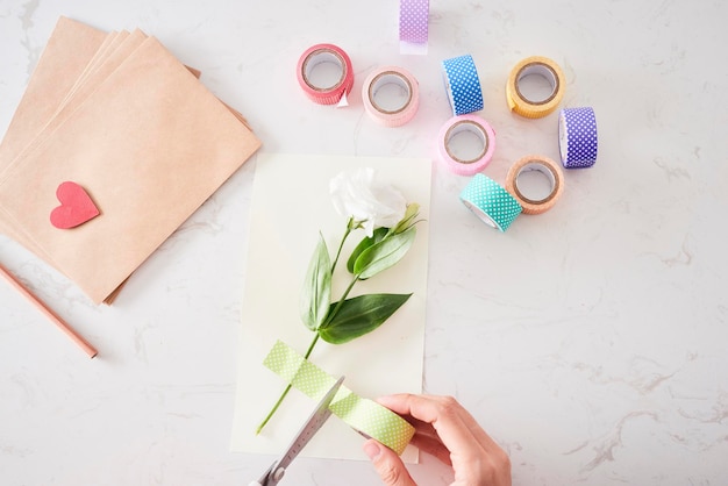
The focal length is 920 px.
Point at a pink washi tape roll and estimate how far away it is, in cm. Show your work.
Position in the image: (315, 62)
Opposite edges: (313, 45), (340, 105)
Size in pixels = sqrt((340 - 313)^2 + (105 - 45)^2) = 66 px
Physical size ≈ 4.5 cm
Distance = focal length * physical size / size in pixels = 920 * 4.5 / 66 = 62.7 cm
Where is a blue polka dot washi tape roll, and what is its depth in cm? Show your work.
Position in the image: (490, 201)
Opposite edges: (468, 184), (513, 220)
Size in pixels = sqrt((513 - 468)^2 + (220 - 184)^2) = 58 px
Physical size ≈ 3.8 cm
Distance = focal length * physical size / size in pixels = 920 * 3.8 / 58 = 60.3 cm
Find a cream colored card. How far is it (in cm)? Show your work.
Position in the image: (280, 288)
Opposite edges: (308, 456), (336, 158)
Size in pixels = sqrt((336 - 308)^2 + (456 - 158)^2) = 299 px
Physical size ≈ 20.6 cm
Distance = focal length * physical size / size in pixels = 920 * 20.6 / 299 = 63.4 cm
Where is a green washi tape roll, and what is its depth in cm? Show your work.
Position in the image: (342, 400)
Opposite edges: (269, 351), (408, 442)
Size in pixels = sqrt((408 - 269)^2 + (442 - 351)^2) = 166 px
Physical size ≈ 10.9 cm
Distance = focal length * physical size / size in pixels = 920 * 10.9 / 166 = 60.4 cm
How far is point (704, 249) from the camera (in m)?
0.628
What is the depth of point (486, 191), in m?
0.604
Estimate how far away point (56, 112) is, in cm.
65.3
